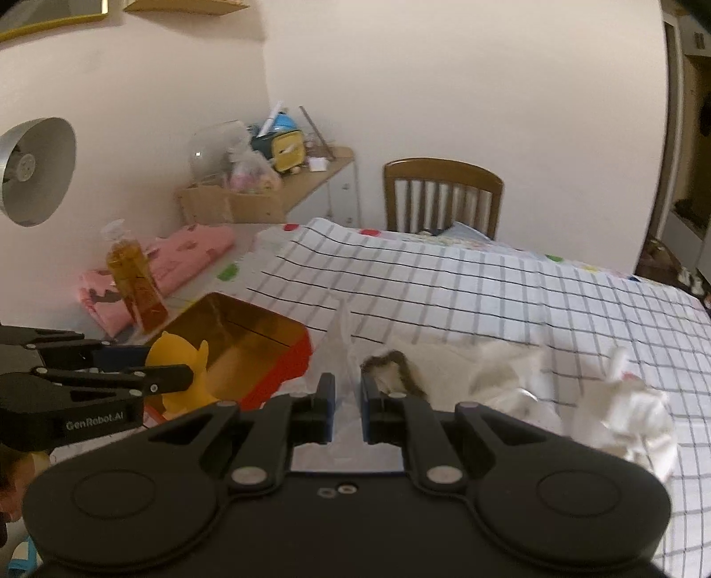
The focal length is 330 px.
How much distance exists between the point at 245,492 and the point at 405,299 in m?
0.471

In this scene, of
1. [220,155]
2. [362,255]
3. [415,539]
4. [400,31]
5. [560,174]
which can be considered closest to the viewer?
[415,539]

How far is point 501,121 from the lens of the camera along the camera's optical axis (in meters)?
0.988

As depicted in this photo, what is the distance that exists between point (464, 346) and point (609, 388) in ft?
0.675

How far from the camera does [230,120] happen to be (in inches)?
39.65

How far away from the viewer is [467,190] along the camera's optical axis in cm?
111.4

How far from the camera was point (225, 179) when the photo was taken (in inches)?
31.89

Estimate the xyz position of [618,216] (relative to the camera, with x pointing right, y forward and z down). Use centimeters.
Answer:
(111.7, 100.1, -36.1)

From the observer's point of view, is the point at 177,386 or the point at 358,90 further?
the point at 358,90

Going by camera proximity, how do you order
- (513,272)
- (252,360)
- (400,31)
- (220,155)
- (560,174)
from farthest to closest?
(560,174) → (400,31) → (220,155) → (513,272) → (252,360)

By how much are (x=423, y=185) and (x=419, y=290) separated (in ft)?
2.689

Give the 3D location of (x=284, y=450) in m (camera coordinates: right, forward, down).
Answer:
(-0.014, 0.067, 0.032)

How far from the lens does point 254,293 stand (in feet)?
1.797

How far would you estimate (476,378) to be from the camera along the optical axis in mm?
335

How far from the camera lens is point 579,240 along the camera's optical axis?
1130 millimetres

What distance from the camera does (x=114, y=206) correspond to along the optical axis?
658 mm

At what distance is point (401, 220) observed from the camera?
1.340m

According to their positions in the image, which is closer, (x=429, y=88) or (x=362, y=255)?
(x=362, y=255)

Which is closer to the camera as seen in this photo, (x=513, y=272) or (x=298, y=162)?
(x=513, y=272)

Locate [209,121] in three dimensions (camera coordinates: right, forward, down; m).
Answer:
(-0.466, 0.908, -0.606)

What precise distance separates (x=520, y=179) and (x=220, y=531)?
4.454 ft

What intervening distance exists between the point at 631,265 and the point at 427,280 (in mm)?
1270

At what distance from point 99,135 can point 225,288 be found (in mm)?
541
